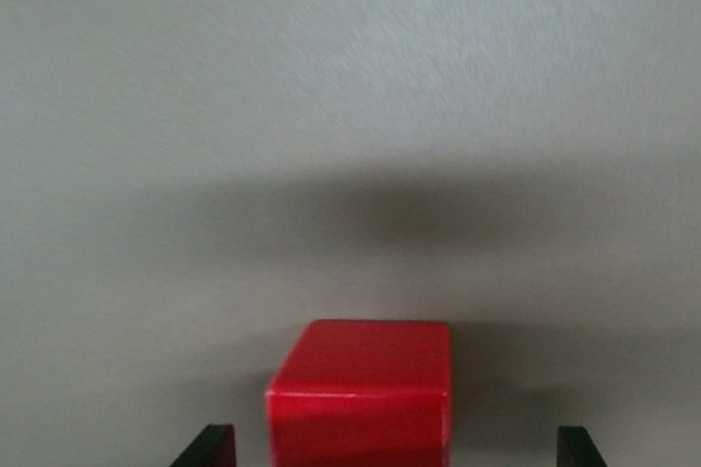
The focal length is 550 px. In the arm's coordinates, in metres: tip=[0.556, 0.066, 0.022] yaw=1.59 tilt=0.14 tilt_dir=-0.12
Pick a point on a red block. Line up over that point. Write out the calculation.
Red block: pixel (358, 447)
Spot straight below the gripper: (397, 438)
Gap right in the image: about -0.009 m
Gap up in the image: about 0.008 m
Image right, in the arm's axes = (cos(yaw), sin(yaw)) = (cos(1.59), sin(1.59)) = (-0.019, 1.000)
Image up, in the arm's axes = (-sin(yaw), cos(yaw)) = (-1.000, -0.019)
Move = gap right * image right + gap up * image up = -0.009 * (-0.019, 1.000) + 0.008 * (-1.000, -0.019) = (-0.008, -0.009) m
Goal = tip + move = (0.556, 0.066) + (-0.008, -0.009) = (0.548, 0.057) m
Distance to move = sqrt((-0.008)^2 + (-0.009)^2) = 0.012 m
Lined up already (within 0.02 m)? 0.012 < 0.02, so yes
